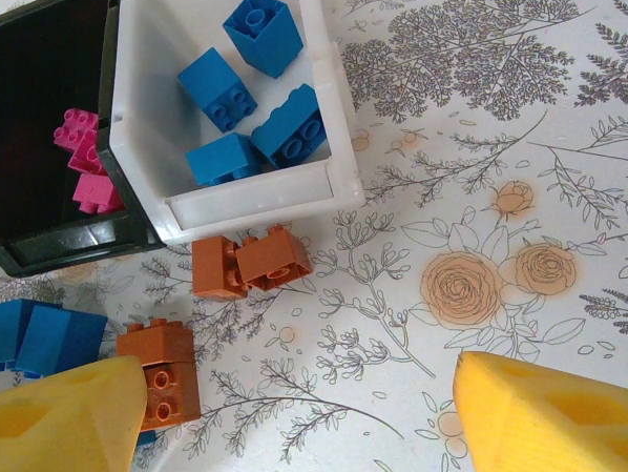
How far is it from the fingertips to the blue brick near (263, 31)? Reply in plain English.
From the fingertips, the distance to the blue brick near (263, 31) comes to 21.9 cm.

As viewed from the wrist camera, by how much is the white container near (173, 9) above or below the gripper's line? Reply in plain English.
According to the wrist camera, the white container near (173, 9) sits relative to the claw's center line at 8.4 cm up.

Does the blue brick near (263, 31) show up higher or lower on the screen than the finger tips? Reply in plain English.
The blue brick near (263, 31) is higher in the picture.

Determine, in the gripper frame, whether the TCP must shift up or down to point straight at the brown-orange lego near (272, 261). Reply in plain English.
In the gripper's own frame, pointing straight at the brown-orange lego near (272, 261) requires the gripper to move down.

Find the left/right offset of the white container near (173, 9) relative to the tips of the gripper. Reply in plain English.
The left-right offset of the white container near (173, 9) with respect to the end effector is 8.3 cm to the left.

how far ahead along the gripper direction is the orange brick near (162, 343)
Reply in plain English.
Projected onto the approach axis, the distance from the fingertips to the orange brick near (162, 343) comes to 10.3 cm.

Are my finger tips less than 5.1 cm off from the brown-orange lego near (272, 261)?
No.

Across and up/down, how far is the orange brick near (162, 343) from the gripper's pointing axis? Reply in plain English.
The sideways and vertical offset from the gripper's axis to the orange brick near (162, 343) is 7.2 cm to the left and 8.3 cm down.

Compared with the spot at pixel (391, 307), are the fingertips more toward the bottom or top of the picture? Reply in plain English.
The fingertips are closer to the bottom edge than the spot at pixel (391, 307).

